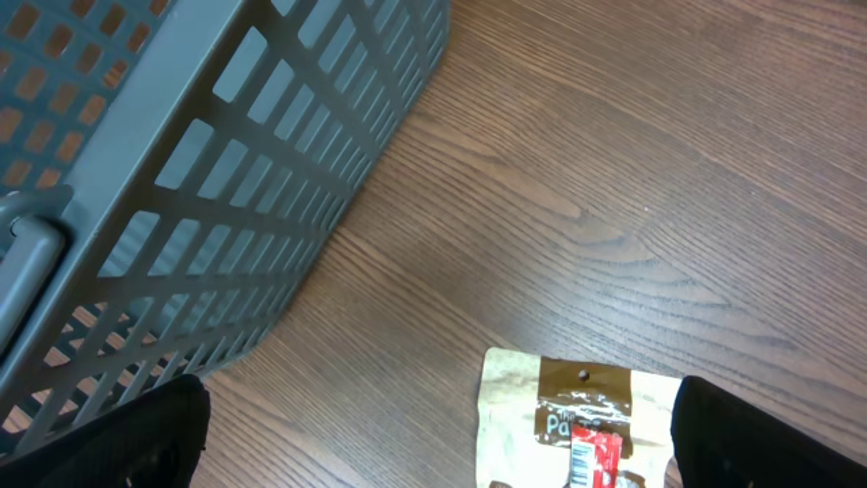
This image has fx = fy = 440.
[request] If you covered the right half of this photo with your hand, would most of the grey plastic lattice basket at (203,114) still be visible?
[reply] yes
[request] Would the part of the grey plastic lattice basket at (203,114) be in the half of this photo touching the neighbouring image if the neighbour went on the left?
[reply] yes
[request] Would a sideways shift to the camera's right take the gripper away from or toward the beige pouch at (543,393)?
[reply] toward
